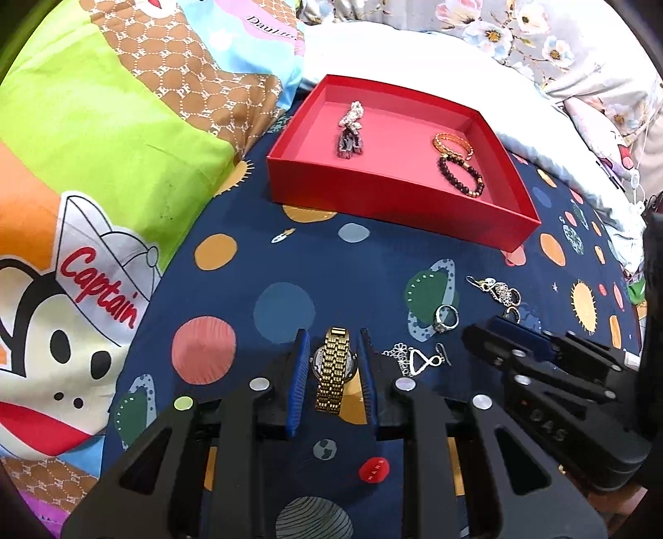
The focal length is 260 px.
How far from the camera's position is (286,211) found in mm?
212

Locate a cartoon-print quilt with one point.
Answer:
(104,145)

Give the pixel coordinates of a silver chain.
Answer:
(350, 133)

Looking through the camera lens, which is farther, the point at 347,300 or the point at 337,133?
the point at 337,133

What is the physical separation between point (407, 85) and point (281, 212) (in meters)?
0.313

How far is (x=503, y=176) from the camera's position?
0.753 feet

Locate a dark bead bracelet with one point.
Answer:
[460, 176]

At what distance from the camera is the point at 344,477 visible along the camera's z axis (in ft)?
0.382

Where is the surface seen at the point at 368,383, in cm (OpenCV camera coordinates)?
(1.3, 4.0, 8.3)

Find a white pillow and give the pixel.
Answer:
[414,54]

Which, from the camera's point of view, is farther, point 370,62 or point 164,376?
point 370,62

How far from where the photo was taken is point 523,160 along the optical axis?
1.057 feet

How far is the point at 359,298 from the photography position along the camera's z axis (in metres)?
0.177

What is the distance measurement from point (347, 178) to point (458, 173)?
6.76 inches

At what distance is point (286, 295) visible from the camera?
173 mm

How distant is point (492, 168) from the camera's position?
25.3 cm

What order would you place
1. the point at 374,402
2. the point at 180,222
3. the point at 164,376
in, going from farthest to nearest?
the point at 180,222 > the point at 164,376 > the point at 374,402

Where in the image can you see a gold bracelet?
[452,143]

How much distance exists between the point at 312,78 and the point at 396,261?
0.309 m

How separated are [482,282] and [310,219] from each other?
15.7 cm

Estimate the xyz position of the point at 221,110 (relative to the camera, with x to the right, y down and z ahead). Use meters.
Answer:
(-0.117, -0.170, 0.216)

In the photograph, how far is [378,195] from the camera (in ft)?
0.617

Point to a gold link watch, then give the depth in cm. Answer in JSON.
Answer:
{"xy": [332, 373], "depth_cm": 10.9}
